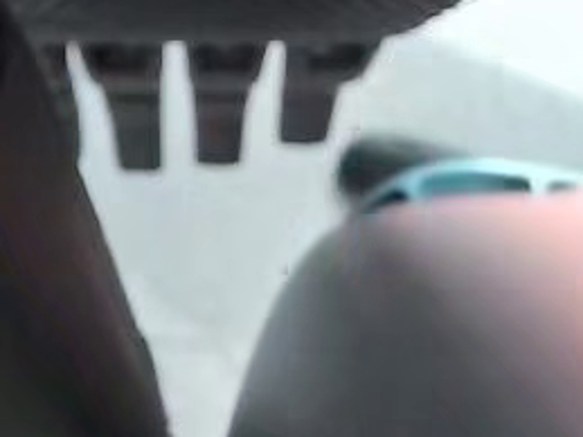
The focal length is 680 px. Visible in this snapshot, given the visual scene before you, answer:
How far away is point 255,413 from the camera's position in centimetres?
9.4

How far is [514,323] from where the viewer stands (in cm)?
8.7

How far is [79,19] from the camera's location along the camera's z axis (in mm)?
74

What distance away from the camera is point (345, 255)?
0.105 meters

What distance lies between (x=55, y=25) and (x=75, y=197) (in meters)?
0.024

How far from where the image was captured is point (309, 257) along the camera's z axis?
112mm

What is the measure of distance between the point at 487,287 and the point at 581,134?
574 mm

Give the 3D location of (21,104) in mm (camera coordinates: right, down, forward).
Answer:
(-24, -10, 57)

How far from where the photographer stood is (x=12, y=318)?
0.057m

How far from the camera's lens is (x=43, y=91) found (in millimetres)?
61

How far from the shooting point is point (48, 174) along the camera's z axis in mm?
59

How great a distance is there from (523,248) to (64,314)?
0.062 meters

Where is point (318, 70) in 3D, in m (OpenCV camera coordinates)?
(0.004, -0.028, 0.133)

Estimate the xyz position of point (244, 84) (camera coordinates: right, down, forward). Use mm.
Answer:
(-10, -27, 138)

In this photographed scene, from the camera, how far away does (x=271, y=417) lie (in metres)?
0.091
